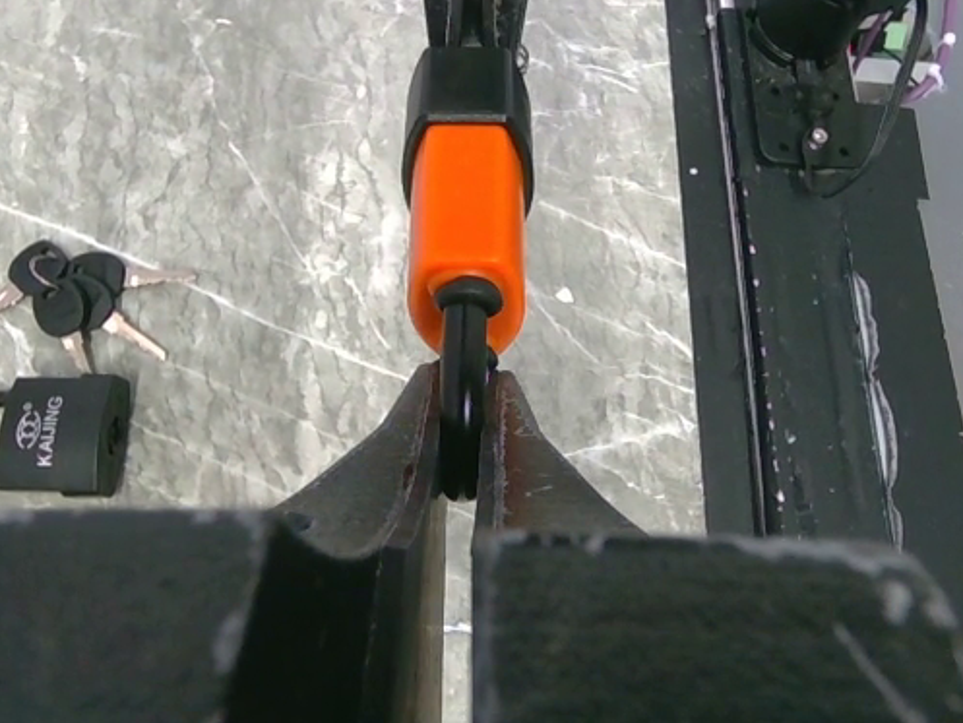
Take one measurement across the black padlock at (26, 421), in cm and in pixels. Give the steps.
Physical span ~ 5.1 cm
Opposite edges: (26, 378), (26, 489)
Apparent span = 489 - 378 = 111 px
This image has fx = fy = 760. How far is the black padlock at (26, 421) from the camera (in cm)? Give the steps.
Distance from the camera = focal length * physical span / apparent span = 760 * 5.1 / 111 = 34.9 cm
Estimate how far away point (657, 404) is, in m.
0.413
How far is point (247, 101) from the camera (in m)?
0.439
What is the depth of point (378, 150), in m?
0.440
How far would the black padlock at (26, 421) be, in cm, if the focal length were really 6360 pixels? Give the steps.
Distance from the camera = focal length * physical span / apparent span = 6360 * 5.1 / 111 = 292.2 cm
